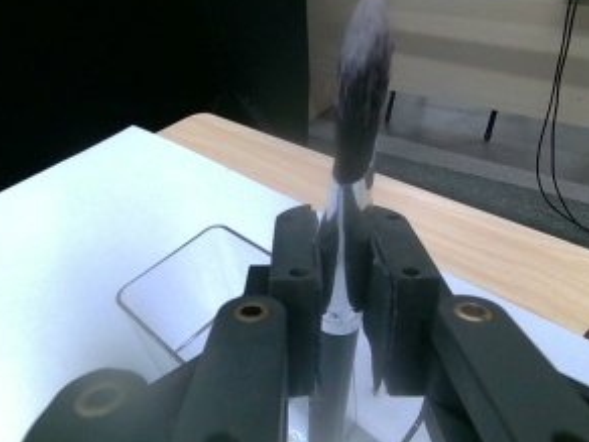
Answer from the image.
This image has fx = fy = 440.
> What's the 3D distance the point at x=575, y=406 to the makeup brush at x=356, y=164? Give it in centimeters. Round it.
about 5 centimetres
> Going by depth from the camera, is the makeup brush at x=356, y=164 the nearer one relative to the point at x=575, y=406?
no
> Find the distance between the point at x=182, y=73 and the point at x=11, y=57. Give it in centimeters. Round it.
about 35 centimetres
